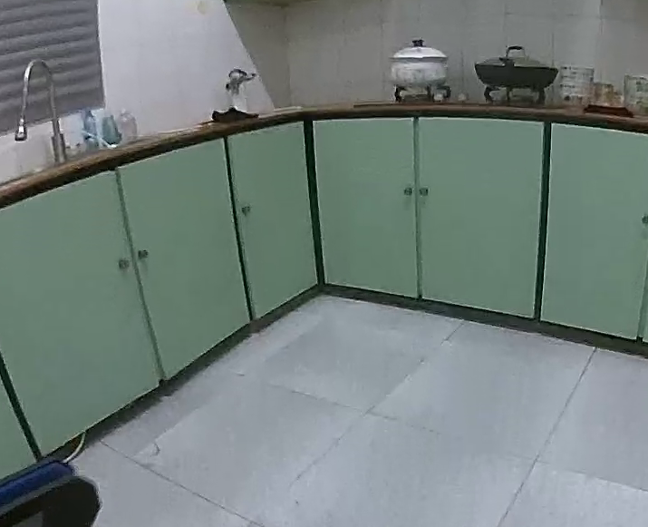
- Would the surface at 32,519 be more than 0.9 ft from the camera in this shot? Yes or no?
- No.
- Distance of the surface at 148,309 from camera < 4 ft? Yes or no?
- No.
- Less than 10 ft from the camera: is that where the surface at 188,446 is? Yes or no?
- Yes.
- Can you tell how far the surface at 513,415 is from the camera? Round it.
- 5 ft.
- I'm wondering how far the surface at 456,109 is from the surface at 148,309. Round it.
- 4 ft.
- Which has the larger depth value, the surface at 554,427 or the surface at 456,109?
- The surface at 456,109.
